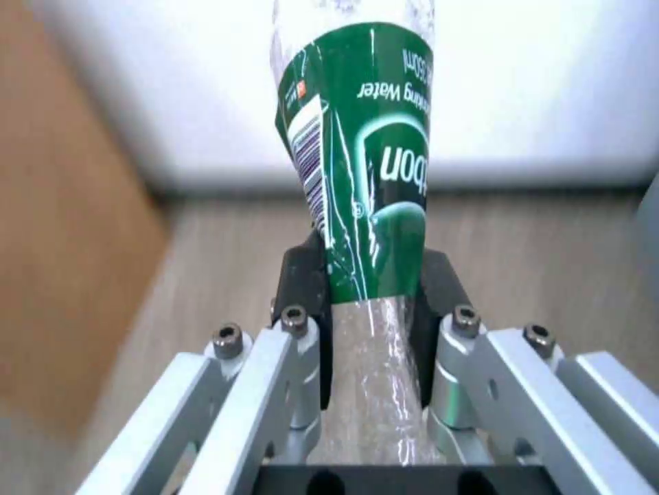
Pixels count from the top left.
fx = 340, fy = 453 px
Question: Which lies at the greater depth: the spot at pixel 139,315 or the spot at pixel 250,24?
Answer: spot at pixel 139,315

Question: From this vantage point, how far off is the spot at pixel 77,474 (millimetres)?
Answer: 474

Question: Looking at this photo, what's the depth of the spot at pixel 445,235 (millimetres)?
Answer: 550

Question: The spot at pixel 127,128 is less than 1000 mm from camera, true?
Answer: Yes

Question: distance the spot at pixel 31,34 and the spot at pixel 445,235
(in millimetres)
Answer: 632

